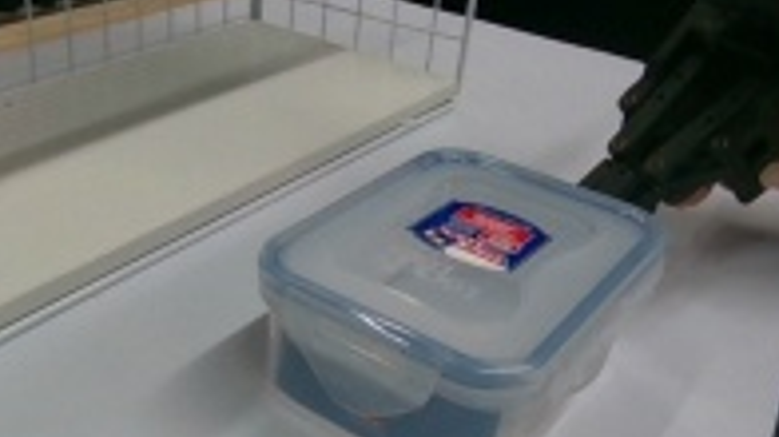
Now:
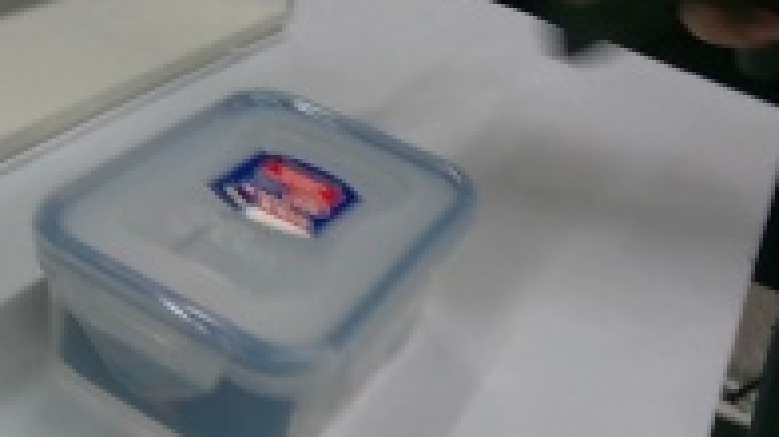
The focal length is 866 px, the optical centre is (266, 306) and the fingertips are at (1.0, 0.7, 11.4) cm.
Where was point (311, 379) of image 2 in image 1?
[517, 392]
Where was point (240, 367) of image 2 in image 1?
[450, 382]
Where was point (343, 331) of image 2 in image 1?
[544, 351]
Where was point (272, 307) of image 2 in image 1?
[476, 331]
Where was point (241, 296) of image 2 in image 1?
[447, 321]
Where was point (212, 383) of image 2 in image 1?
[424, 398]
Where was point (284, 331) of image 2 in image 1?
[489, 350]
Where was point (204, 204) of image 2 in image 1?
[407, 245]
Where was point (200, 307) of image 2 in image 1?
[411, 330]
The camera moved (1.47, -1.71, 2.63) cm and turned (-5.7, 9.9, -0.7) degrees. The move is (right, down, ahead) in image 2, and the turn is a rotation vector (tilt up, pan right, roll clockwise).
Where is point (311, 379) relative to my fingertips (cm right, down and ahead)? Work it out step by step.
Match in image 1: (517, 392)
Lens distortion: small
Corrected for the turn = (517, 392) rotated by (5.7, -9.9, 0.7) degrees = (360, 306)
Parallax in y = 306 - 379 = -73 px
Pixels from centre = 306 - 306 = 0 px
Depth = (focal length * move down - pixels from centre * move ahead) / parallax = (866 * (-1.71) - 0 * 2.63) / (-73) = (-1480.86 - 0) / (-73) = -1480.86 / (-73) = 20.3 cm
Right of the camera = (x - centre x) * depth / focal length = (311 - 266) * 20.3 / 866 = 1.1 cm
Down from the camera = (y - centre y) * depth / focal length = (379 - 306) * 20.3 / 866 = 1.7 cm
From the fingertips = (right, down, depth) - fingertips = (1.1, 1.7, 20.3) - (1.0, 0.7, 11.4) = (0.1, 1.0, 8.9) cm
Would the fingertips close on that exact spot? no
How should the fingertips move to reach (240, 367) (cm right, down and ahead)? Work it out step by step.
Match in image 1: (450, 382)
Lens distortion: small
Corrected for the turn = (450, 382) rotated by (5.7, -9.9, 0.7) degrees = (297, 296)
Parallax in y = 296 - 367 = -71 px
Pixels from centre = 296 - 306 = -10 px
Depth = (focal length * move down - pixels from centre * move ahead) / parallax = (866 * (-1.71) - (-10) * 2.63) / (-71) = (-1480.86 - (-26.3)) / (-71) = -1454.56 / (-71) = 20.5 cm
Right of the camera = (x - centre x) * depth / focal length = (240 - 266) * 20.5 / 866 = -0.6 cm
Down from the camera = (y - centre y) * depth / focal length = (367 - 306) * 20.5 / 866 = 1.4 cm
From the fingertips = (right, down, depth) - fingertips = (-0.6, 1.4, 20.5) - (1.0, 0.7, 11.4) = (-1.6, 0.7, 9.1) cm
Would the fingertips close on that exact spot? no
